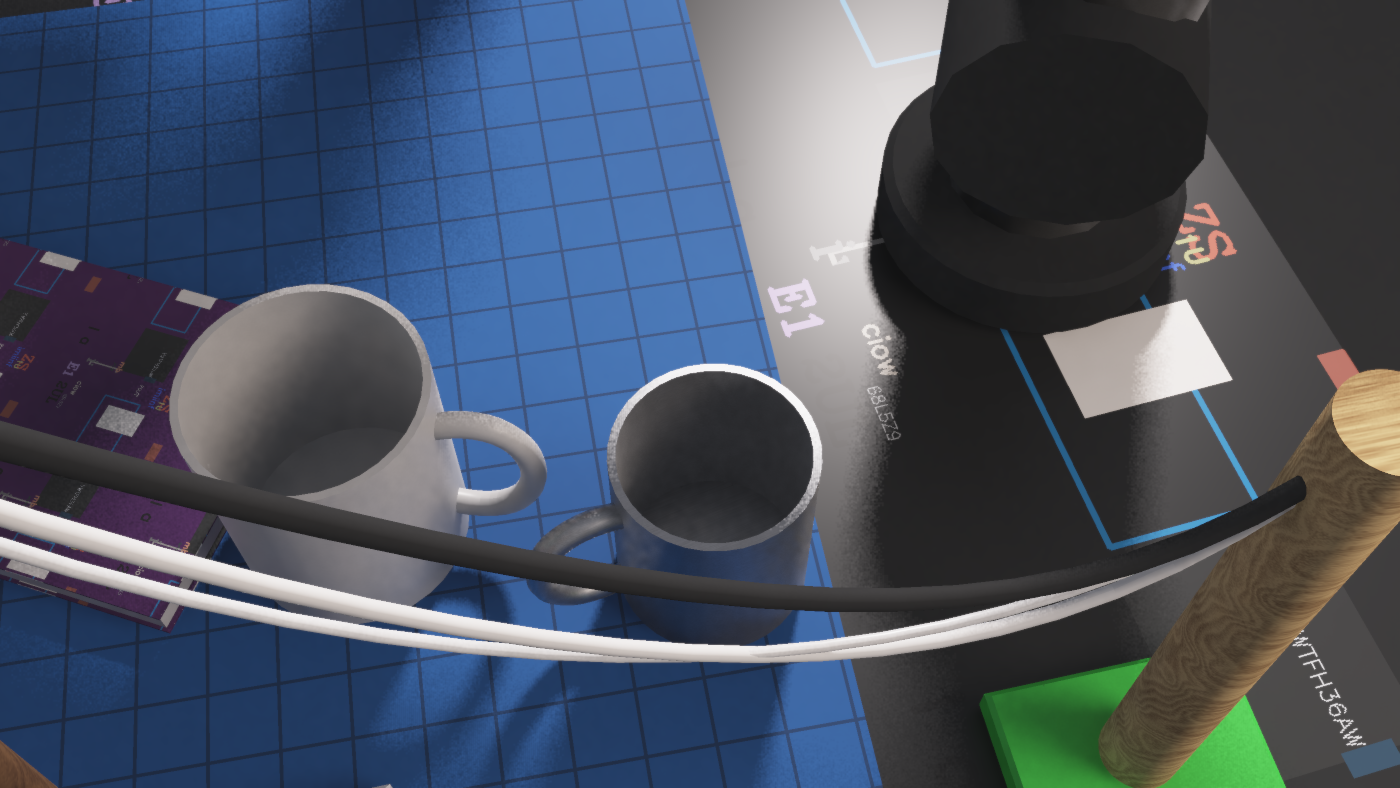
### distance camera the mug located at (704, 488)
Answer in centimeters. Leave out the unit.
59.8

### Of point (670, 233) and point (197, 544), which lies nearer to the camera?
point (197, 544)

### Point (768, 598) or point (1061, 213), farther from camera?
point (1061, 213)

